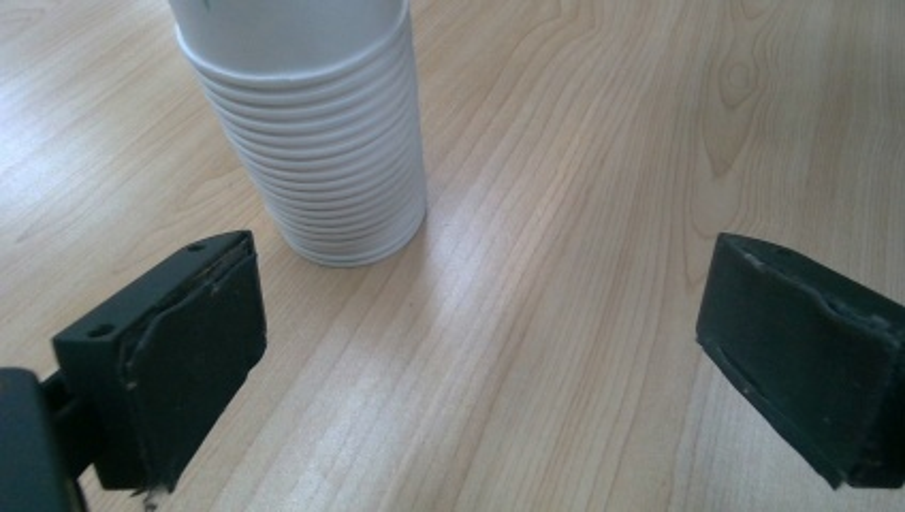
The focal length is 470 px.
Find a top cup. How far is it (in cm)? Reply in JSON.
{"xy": [272, 39], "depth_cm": 12.0}
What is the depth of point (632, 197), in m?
0.229
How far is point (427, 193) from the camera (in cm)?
23.1
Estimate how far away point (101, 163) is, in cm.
24.4
